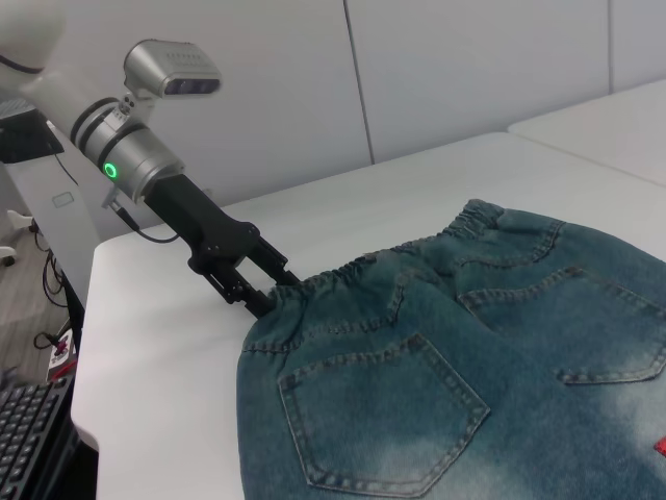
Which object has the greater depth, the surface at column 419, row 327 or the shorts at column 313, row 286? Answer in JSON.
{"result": "shorts at column 313, row 286"}
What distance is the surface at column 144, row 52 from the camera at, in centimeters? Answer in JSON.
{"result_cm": 51.3}
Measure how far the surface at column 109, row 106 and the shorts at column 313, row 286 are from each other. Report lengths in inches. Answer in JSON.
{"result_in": 9.1}
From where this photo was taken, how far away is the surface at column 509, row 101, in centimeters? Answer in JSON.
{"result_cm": 92.9}
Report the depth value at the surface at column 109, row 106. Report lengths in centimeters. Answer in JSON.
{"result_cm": 51.6}
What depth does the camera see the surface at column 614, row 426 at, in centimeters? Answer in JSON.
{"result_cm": 37.1}
